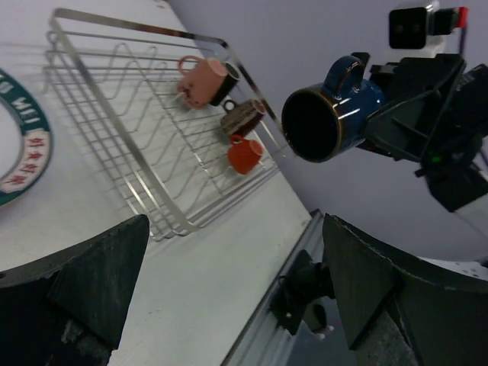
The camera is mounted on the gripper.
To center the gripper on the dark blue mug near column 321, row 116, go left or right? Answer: Right
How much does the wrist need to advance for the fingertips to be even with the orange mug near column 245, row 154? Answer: 35.0 centimetres
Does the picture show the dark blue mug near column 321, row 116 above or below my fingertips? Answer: Above
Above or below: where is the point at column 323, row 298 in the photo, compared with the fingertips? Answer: Below
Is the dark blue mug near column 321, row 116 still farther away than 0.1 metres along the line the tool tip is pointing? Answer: Yes
